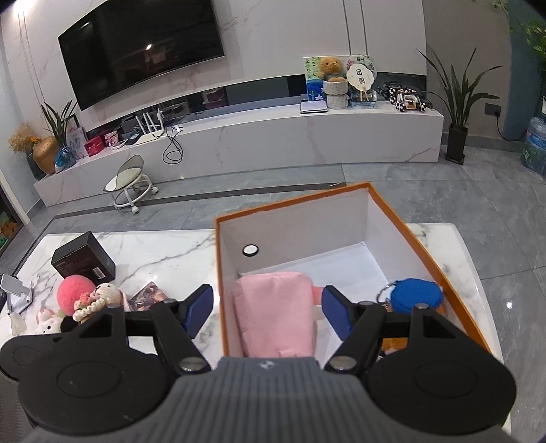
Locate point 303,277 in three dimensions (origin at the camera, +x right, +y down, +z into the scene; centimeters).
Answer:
(4.2, 5.8, 30.3)

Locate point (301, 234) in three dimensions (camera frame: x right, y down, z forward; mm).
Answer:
(47, 8, 363)

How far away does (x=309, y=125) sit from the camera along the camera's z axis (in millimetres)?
1258

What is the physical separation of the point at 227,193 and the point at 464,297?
122.6cm

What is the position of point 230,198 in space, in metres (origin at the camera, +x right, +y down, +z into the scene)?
(-0.196, -0.159, 1.316)

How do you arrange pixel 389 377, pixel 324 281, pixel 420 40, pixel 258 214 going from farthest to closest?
pixel 420 40 > pixel 324 281 > pixel 258 214 > pixel 389 377

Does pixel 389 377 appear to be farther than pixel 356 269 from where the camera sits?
No

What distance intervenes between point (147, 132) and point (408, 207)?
1671mm

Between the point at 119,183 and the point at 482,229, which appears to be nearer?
the point at 482,229

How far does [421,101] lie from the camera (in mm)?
1129

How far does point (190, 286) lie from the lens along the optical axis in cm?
39.5

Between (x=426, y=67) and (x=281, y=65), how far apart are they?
0.905 metres

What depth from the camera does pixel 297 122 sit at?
4.130 ft

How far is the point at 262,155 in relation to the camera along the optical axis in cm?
141.3

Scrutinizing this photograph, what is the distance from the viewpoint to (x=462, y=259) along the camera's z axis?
0.330m

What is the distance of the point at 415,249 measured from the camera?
241 millimetres

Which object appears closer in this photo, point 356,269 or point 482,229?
point 356,269

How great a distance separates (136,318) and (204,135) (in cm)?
143.6

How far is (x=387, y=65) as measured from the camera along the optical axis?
116.2 centimetres

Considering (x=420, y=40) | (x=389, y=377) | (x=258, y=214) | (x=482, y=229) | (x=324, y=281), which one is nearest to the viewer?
(x=389, y=377)

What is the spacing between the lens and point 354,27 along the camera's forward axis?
3.410 feet

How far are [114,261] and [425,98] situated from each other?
1690mm

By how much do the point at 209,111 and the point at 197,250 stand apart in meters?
1.365
